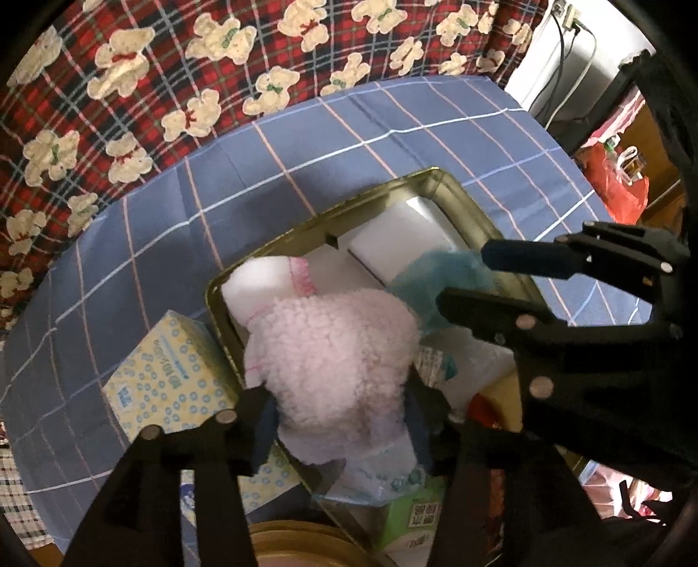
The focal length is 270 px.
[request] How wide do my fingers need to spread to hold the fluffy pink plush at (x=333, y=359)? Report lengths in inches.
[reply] 2 in
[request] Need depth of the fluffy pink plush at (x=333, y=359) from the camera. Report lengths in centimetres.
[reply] 10 cm
